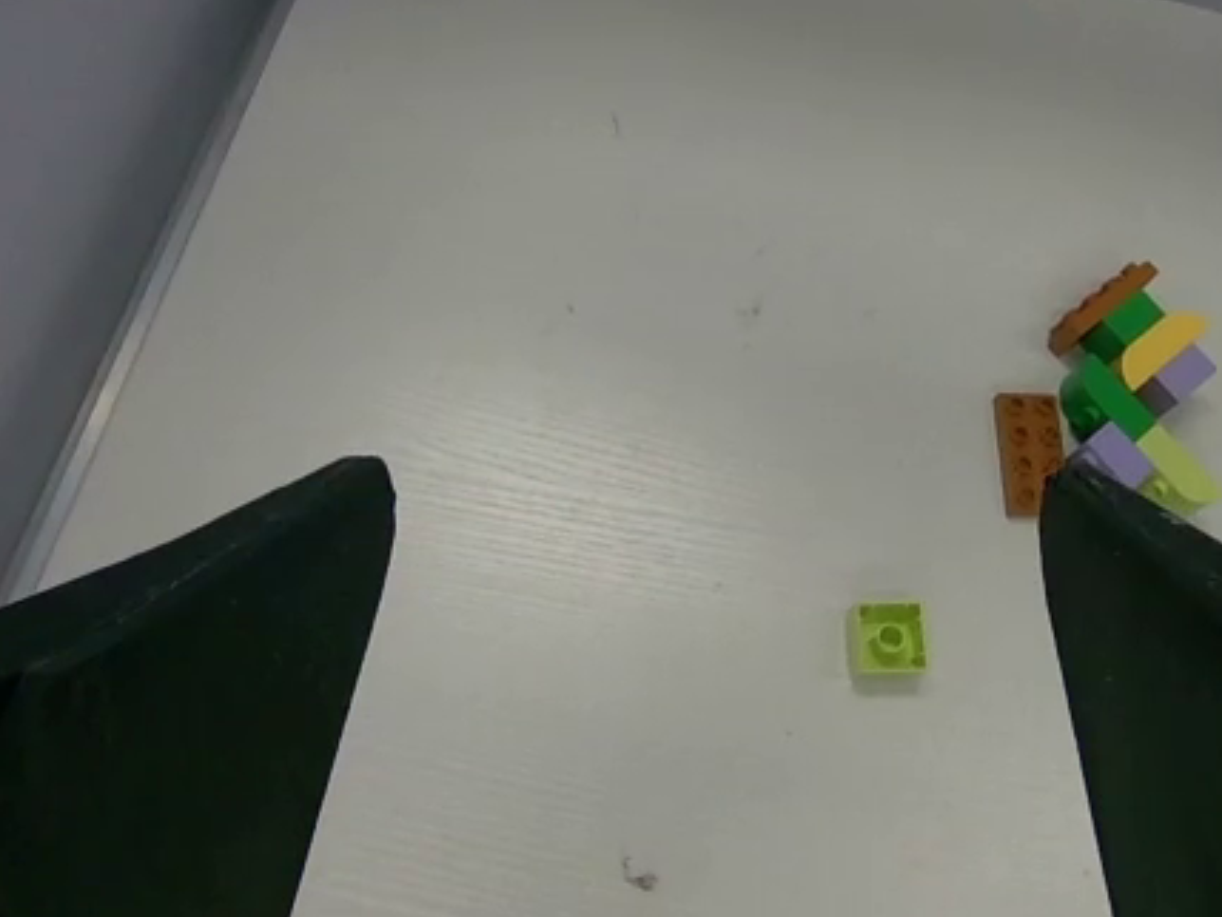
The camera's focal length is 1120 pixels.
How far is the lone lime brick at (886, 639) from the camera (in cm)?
51.5
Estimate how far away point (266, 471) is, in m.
0.51
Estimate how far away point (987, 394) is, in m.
0.58
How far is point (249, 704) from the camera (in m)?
0.11
